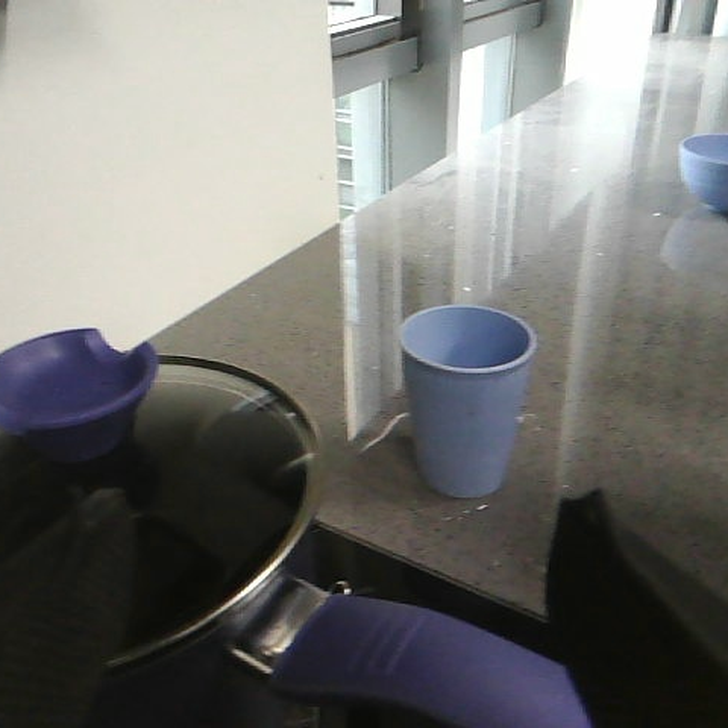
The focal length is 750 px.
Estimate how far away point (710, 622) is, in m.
0.075
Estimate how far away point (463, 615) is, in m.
0.397
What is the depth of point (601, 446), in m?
0.523
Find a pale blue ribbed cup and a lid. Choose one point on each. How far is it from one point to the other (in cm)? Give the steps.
Pale blue ribbed cup: at (467, 355), depth ≈ 48.6 cm
Lid: at (214, 466), depth ≈ 27.7 cm
Gap across the image ≈ 13.3 cm
Depth gap = 48.6 - 27.7 = 20.9 cm
Total distance = √(gap across the image² + depth gap²) = √(13.3² + 20.9²) = 24.8 cm
